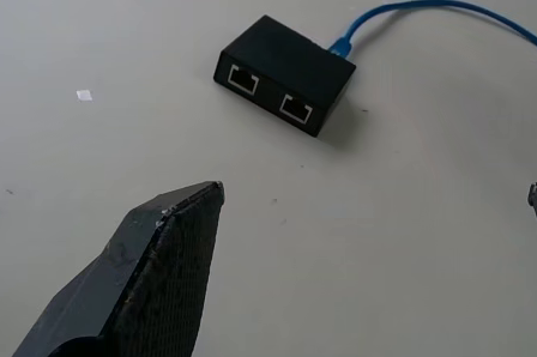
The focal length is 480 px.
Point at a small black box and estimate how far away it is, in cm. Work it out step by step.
Location: (271, 65)
Edges: (232, 44), (335, 101)
Size in the image = √((335 - 232)² + (101 - 44)²) = 118 px
True size ≈ 5.6 cm
Distance from the camera = focal length · true size / size in the image = 480 · 5.6 / 118 = 22.8 cm
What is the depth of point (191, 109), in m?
0.205
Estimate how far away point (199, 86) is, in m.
0.217
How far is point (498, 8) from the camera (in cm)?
39.9
